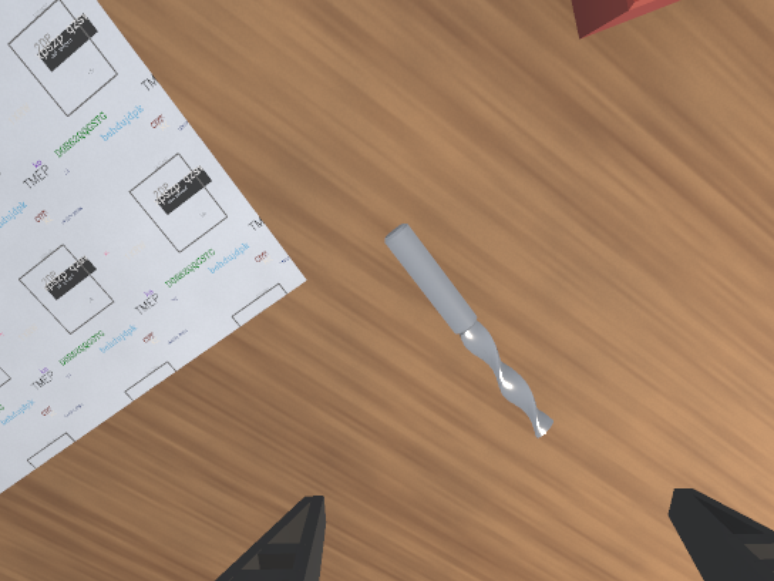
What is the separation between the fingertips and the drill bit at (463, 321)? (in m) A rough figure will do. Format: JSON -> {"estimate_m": 0.09}
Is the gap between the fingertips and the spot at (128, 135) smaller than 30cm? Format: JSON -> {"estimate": true}
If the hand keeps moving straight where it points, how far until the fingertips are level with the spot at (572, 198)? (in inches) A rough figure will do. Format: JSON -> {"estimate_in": 4}
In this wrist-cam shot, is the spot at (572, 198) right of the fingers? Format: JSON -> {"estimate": true}
